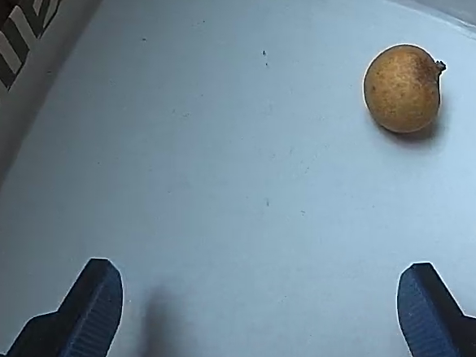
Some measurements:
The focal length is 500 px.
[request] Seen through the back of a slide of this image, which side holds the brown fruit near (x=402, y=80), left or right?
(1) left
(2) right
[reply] (1) left
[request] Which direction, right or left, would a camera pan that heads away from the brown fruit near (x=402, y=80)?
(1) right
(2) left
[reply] (2) left
